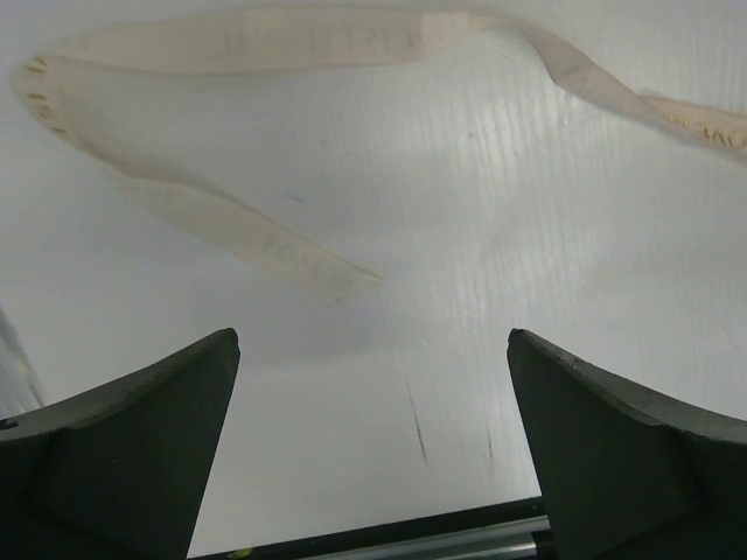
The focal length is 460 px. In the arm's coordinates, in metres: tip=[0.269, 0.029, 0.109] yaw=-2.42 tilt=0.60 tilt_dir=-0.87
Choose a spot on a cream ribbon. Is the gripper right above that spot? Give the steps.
Cream ribbon: at (252, 40)
Where the gripper would land: (370, 268)
Offset right in the picture ≈ -0.053 m
Offset up in the picture ≈ 0.108 m
Picture right, in the arm's axes = (cos(yaw), sin(yaw)) = (cos(-2.42), sin(-2.42)) = (-0.751, -0.661)
Picture up, in the arm's axes = (-sin(yaw), cos(yaw)) = (0.661, -0.751)
Move = offset right × picture right + offset up × picture up = -0.053 × (-0.751, -0.661) + 0.108 × (0.661, -0.751) = (0.111, -0.046) m
Goal = tip + move = (0.269, 0.029) + (0.111, -0.046) = (0.380, -0.017) m
Distance to move = √(0.111² + (-0.046)²) = 0.120 m
Lined up (within 0.02 m)? 0.120 ≥ 0.02, so no
